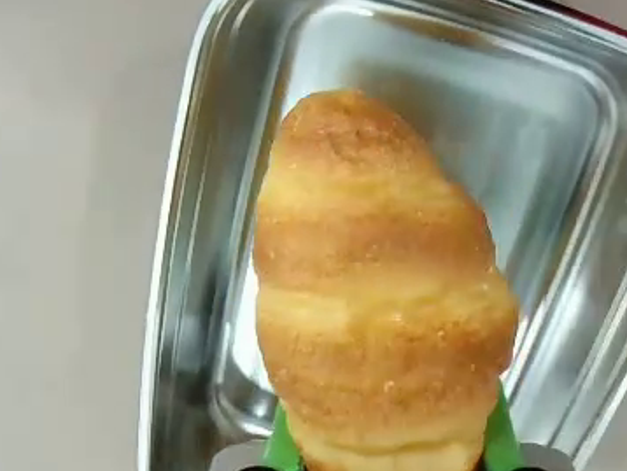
<question>Point column 18, row 410 or the golden croissant at column 380, row 316: which one is nearer the camera?</question>
<answer>golden croissant at column 380, row 316</answer>
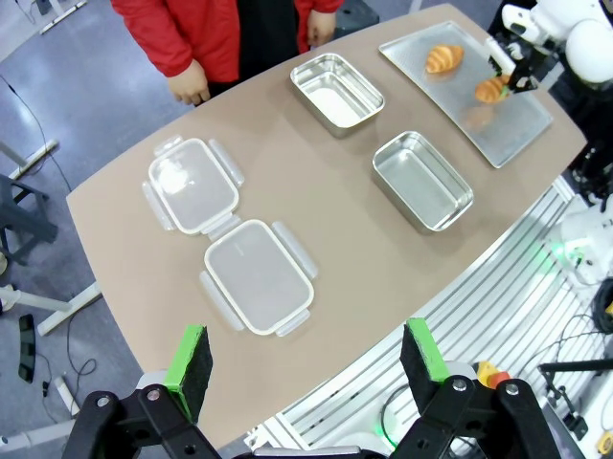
<question>Point column 417, row 140 or point column 222, row 404: which one is nearer the camera?</question>
<answer>point column 222, row 404</answer>
